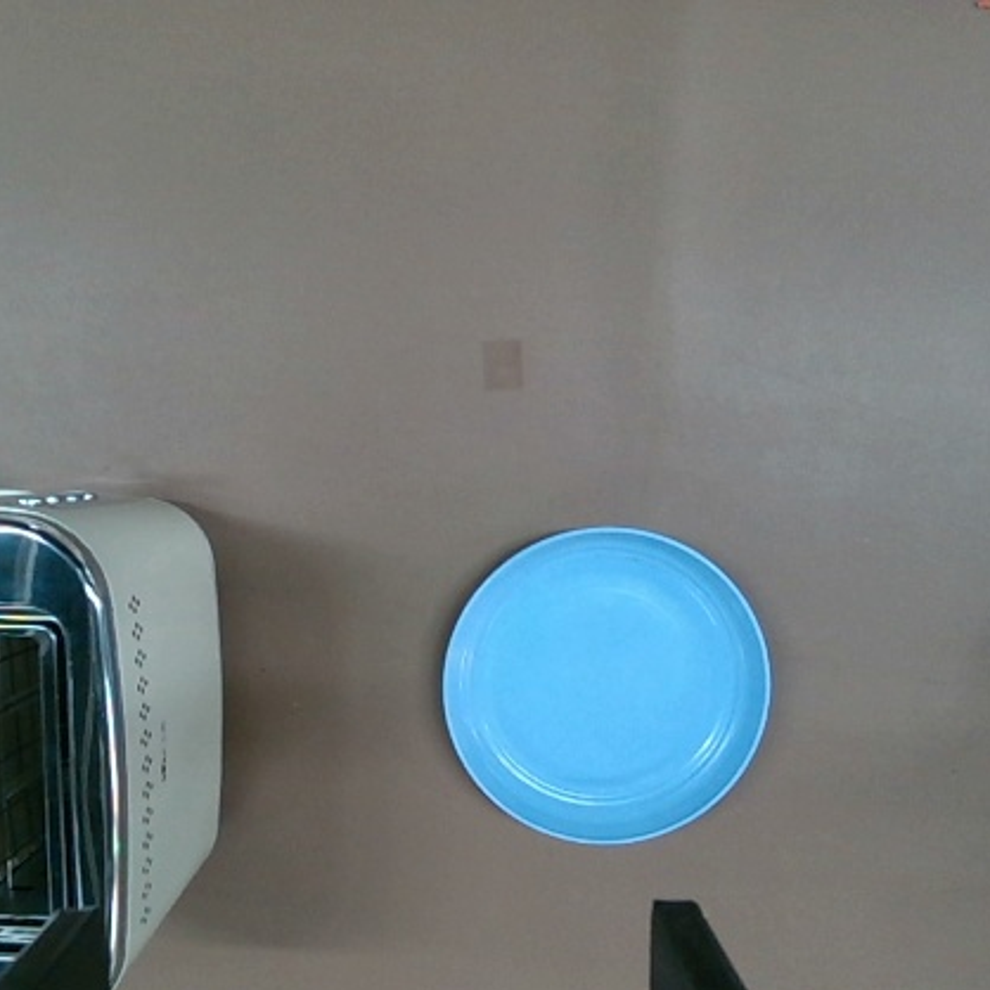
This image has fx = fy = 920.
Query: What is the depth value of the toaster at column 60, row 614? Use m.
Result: 0.403 m.
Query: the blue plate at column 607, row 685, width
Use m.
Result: 0.199 m.
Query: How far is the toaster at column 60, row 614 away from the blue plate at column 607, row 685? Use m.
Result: 0.327 m.
